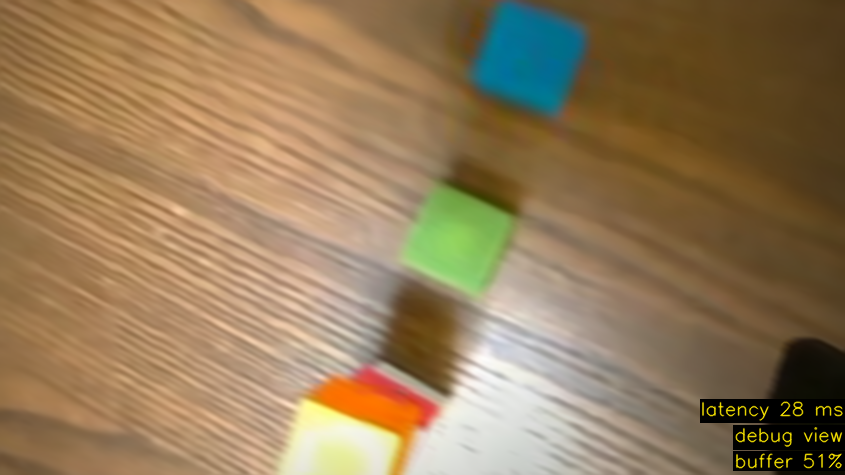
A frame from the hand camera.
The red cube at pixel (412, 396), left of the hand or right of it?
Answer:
Right
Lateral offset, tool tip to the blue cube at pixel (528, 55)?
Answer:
4.7 cm to the right
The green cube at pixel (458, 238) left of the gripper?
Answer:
No
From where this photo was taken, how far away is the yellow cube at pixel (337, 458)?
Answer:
~20.6 cm
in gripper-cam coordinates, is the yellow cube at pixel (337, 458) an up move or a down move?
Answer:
Down
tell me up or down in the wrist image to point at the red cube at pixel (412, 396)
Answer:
Down
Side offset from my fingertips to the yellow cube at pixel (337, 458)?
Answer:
0.7 cm to the left
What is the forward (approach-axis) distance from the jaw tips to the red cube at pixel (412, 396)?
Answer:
~10.2 cm
